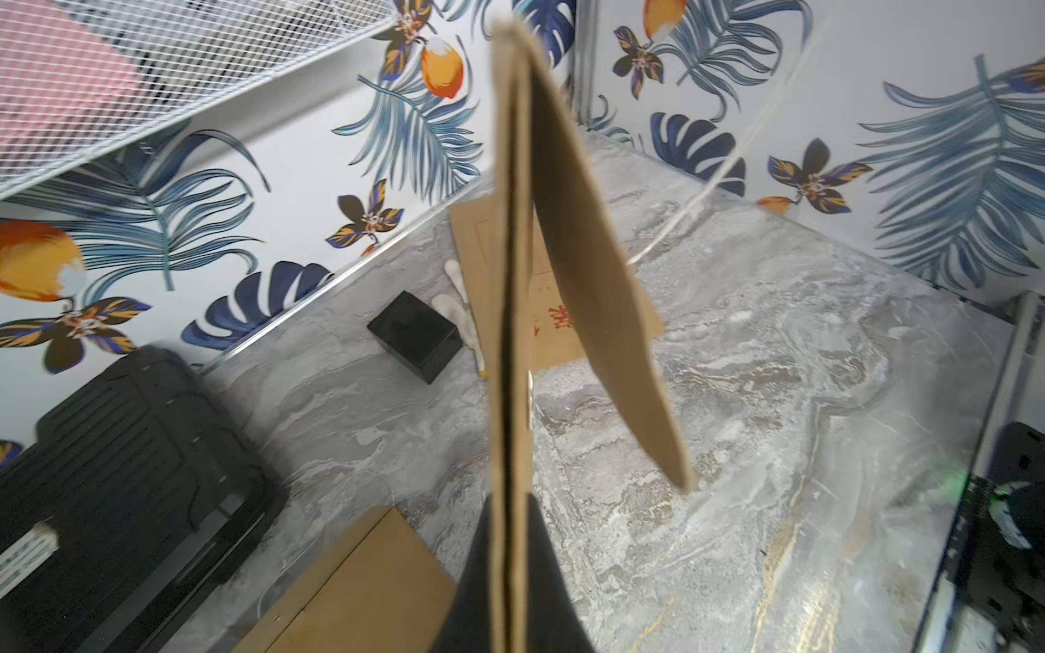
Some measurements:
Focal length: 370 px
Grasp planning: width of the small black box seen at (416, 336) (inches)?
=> 2.9 in
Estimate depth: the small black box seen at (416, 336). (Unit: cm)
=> 46.7 cm
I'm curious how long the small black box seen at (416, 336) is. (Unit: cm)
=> 11.3 cm
